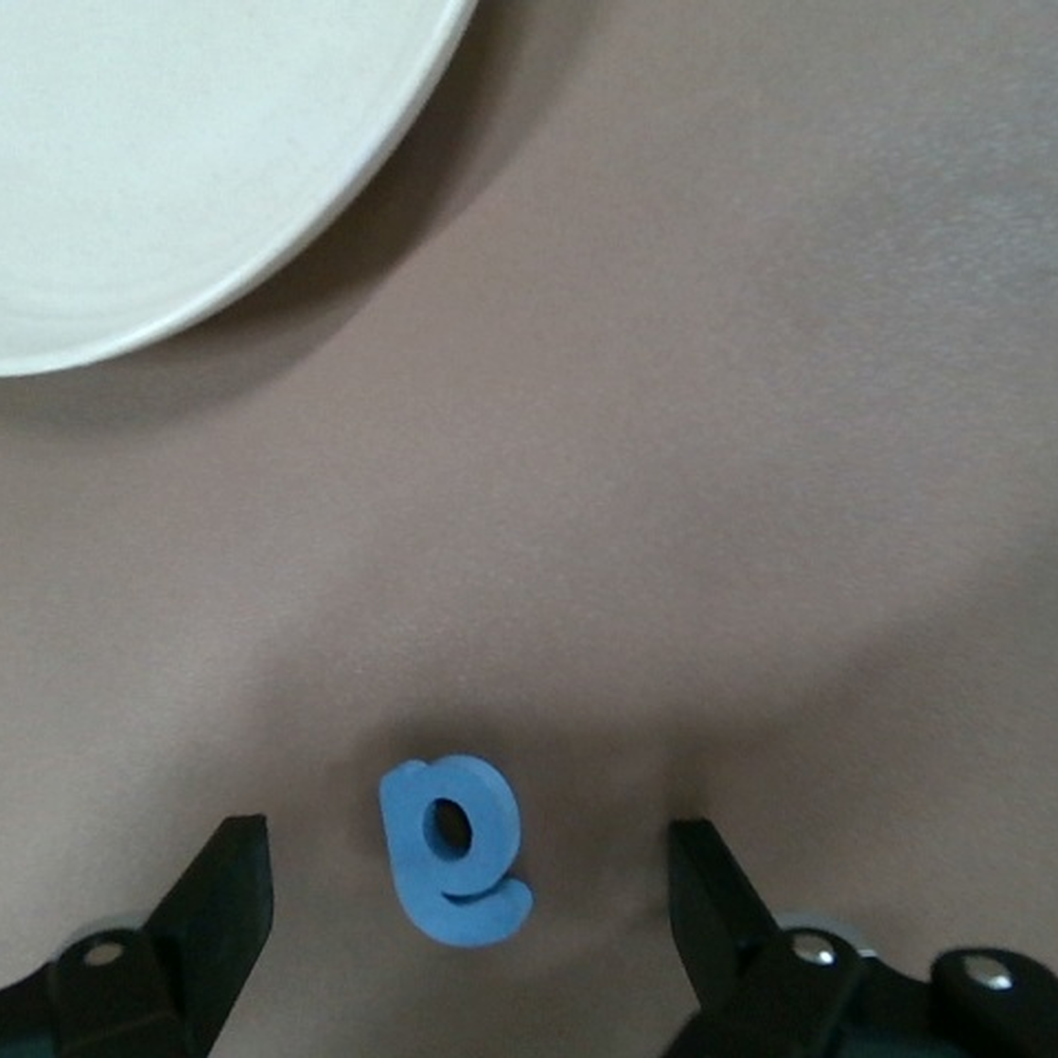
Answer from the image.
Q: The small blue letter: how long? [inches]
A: 1.3
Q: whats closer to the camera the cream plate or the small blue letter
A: small blue letter
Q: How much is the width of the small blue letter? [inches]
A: 0.9
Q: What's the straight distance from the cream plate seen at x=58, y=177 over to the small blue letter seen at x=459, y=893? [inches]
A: 6.4
